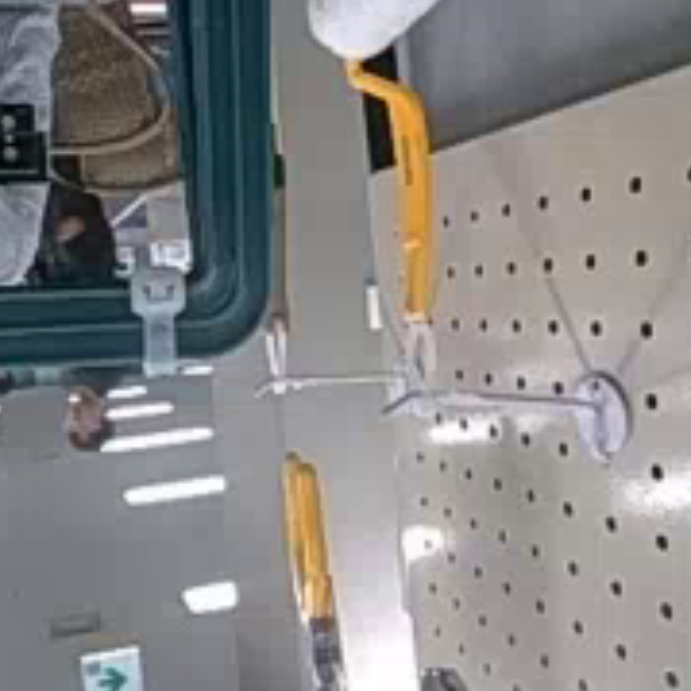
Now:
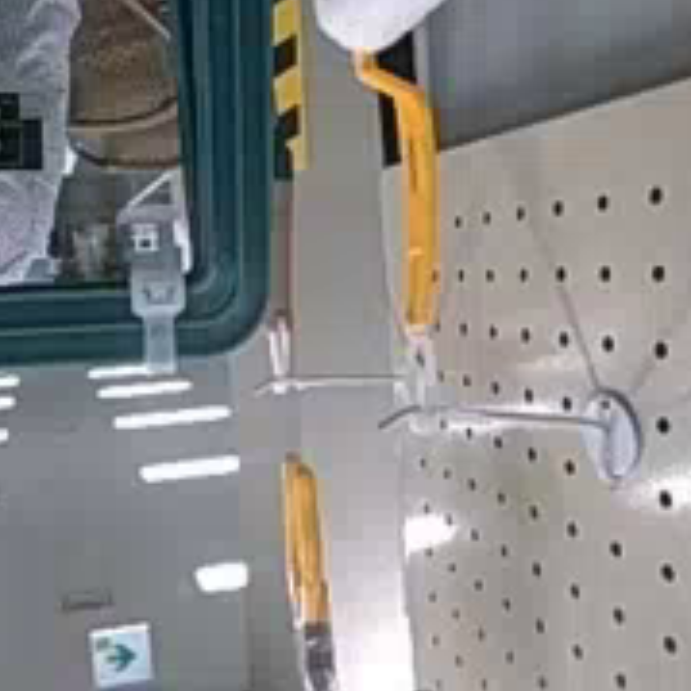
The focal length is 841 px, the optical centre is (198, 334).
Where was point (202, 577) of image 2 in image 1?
[190, 598]
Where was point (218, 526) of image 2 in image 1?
[204, 547]
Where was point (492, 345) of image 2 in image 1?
[483, 338]
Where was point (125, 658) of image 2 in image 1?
[116, 682]
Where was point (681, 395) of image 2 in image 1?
[667, 372]
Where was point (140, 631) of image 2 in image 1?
[131, 654]
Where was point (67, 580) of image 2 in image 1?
[55, 606]
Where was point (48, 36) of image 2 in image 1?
[29, 60]
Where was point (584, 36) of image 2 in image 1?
[560, 41]
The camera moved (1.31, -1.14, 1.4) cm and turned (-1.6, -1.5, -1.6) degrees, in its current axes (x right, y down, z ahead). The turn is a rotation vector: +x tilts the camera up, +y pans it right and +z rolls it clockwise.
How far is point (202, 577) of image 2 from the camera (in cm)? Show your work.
In image 1: (190, 598)
Lens distortion: small
Corrected for the turn = (190, 598) rotated by (1.6, 1.5, 1.6) degrees = (205, 572)
Parallax in y = 572 - 577 = -5 px, too small to triangulate
Estimated depth ≈ 325.0 cm
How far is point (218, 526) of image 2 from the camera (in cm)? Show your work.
In image 1: (204, 547)
Lens distortion: small
Corrected for the turn = (204, 547) rotated by (1.6, 1.5, 1.6) degrees = (220, 523)
Parallax in y = 523 - 526 = -3 px, too small to triangulate
Estimated depth ≈ 337.5 cm
